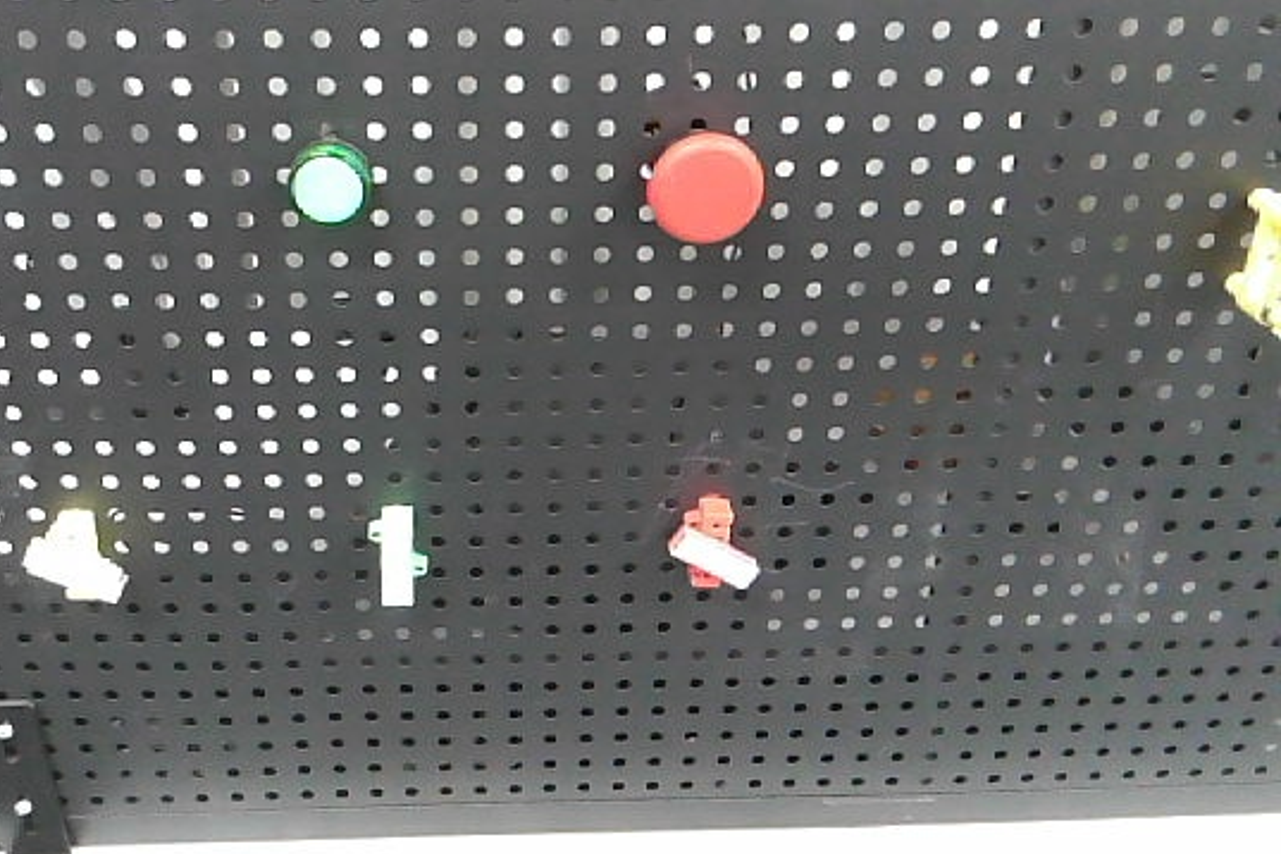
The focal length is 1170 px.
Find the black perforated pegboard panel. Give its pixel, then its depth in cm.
(277, 285), 42.3 cm
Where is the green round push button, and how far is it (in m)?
(330, 182), 0.393 m
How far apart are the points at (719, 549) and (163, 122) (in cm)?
26.3
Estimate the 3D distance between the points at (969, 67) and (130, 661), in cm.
41.0
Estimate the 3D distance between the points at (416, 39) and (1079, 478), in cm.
31.7
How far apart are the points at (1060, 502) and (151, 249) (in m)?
0.372
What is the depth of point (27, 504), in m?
0.469
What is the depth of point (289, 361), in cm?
43.8
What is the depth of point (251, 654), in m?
0.503
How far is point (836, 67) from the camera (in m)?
0.397
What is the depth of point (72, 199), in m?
0.409
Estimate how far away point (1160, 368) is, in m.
0.456
